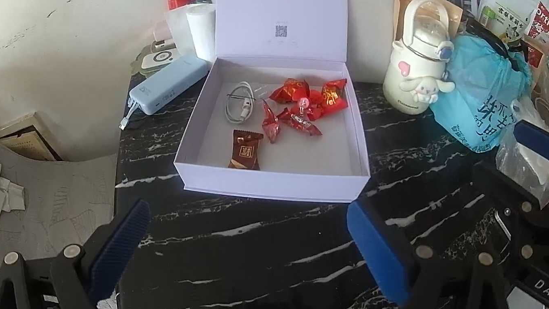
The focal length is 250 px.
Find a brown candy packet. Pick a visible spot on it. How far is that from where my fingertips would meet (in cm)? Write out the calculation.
Where the fingertips would meet: at (249, 189), depth ≈ 13.1 cm
Brown candy packet: at (244, 150), depth ≈ 33.5 cm
Forward = object depth − fingertip depth = 33.5 − 13.1 = 20.4 cm
Right of the fingertips ≈ -0.6 cm
Down from the fingertips ≈ -0.1 cm
Distance = √(forward² + right² + down²) = √(20.4² + (-0.6)² + (-0.1)²) = 20.4 cm
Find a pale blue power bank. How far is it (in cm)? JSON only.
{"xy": [168, 85], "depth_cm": 42.6}
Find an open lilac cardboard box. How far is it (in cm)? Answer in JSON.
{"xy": [359, 143], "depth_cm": 29.3}
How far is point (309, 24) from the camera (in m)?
0.38
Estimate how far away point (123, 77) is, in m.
0.63
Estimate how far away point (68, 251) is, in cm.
6.1
